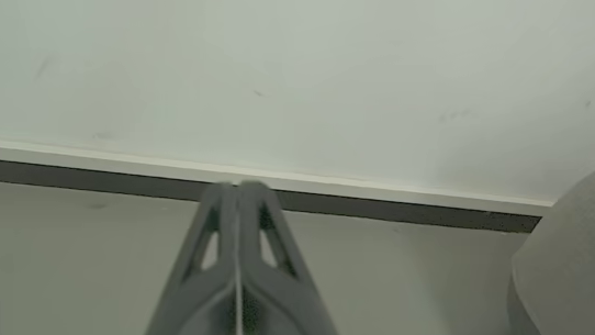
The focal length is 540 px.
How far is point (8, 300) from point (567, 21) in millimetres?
783

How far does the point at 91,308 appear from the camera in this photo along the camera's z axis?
618mm

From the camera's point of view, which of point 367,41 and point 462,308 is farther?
point 462,308

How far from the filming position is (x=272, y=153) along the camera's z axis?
2.583ft

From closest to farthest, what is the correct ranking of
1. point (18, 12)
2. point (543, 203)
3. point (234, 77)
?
point (18, 12) < point (234, 77) < point (543, 203)

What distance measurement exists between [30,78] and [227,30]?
26.0 centimetres

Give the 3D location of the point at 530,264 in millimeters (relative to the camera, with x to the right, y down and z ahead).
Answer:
(273, 114, 674)

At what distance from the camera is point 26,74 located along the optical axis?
637 millimetres

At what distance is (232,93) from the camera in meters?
0.712

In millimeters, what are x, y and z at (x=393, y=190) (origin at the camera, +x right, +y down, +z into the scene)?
(146, 35, 856)

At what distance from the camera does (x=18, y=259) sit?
0.635m

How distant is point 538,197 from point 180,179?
1.949 ft

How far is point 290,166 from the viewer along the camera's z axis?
807 millimetres

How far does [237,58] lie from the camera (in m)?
0.681

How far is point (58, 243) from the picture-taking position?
67.5cm

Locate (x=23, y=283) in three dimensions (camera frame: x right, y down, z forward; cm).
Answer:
(-33.1, 14.2, 61.4)

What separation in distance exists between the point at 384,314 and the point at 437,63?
345 millimetres

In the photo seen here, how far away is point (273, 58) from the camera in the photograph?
69.1cm

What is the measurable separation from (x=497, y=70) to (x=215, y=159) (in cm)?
40.8

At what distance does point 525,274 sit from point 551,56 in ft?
0.987

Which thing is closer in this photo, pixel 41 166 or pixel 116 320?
pixel 116 320

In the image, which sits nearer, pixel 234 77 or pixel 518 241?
pixel 234 77

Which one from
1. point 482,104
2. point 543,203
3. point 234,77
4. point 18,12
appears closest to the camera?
point 18,12
